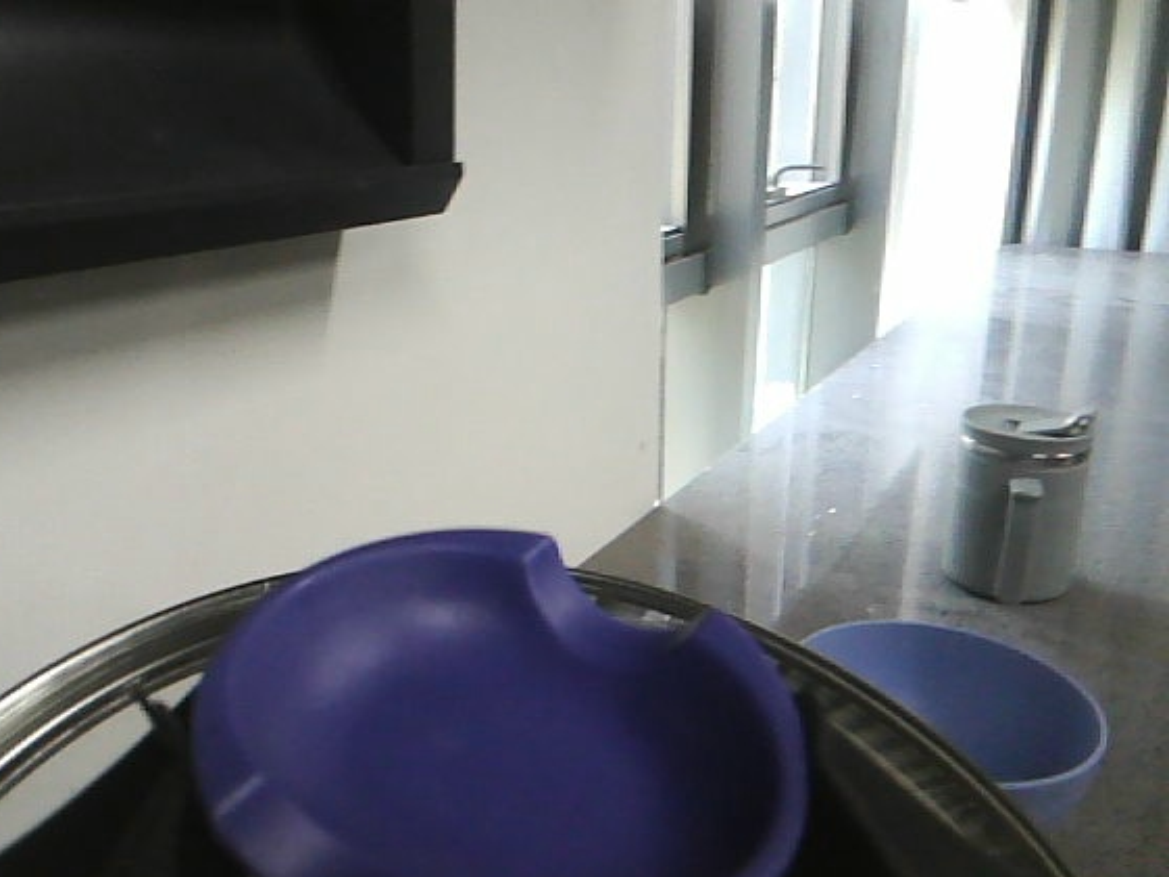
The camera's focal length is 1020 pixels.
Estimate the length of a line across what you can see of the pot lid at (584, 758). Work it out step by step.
Physical span: about 5.8 cm
Edge pixels: (194, 758), (805, 758)
Apparent span = 805 - 194 = 611 px
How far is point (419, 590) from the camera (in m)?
0.125
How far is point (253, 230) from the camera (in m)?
0.372
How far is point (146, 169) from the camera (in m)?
0.337
